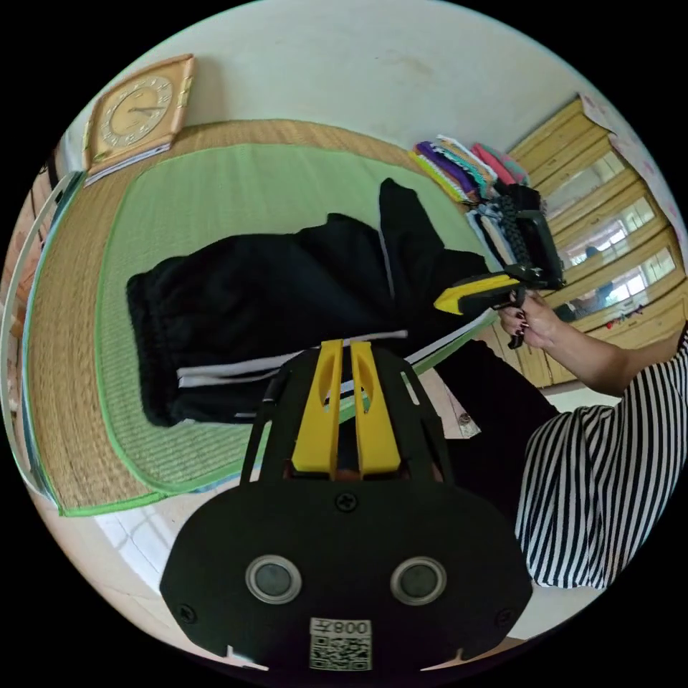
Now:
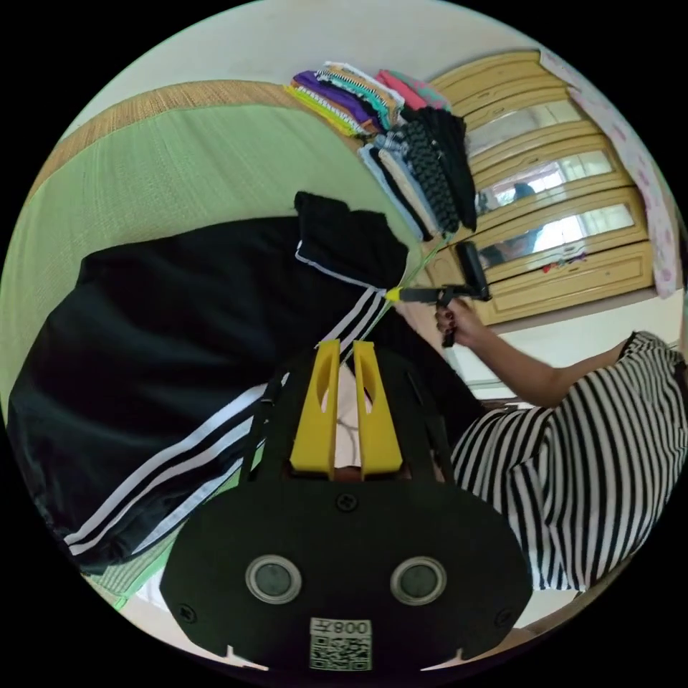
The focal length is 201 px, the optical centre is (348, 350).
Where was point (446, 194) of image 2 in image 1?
[527, 252]
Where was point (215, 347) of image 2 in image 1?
[428, 310]
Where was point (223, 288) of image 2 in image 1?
[430, 285]
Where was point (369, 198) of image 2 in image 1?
[478, 252]
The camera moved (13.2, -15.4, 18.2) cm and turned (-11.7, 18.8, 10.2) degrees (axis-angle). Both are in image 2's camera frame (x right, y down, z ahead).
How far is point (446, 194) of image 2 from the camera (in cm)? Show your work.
In image 1: (527, 252)
Lens distortion: too large to triangulate
Depth ≈ 38.5 cm
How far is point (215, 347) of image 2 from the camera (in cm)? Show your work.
In image 1: (428, 310)
Lens distortion: too large to triangulate
Depth ≈ 16.1 cm
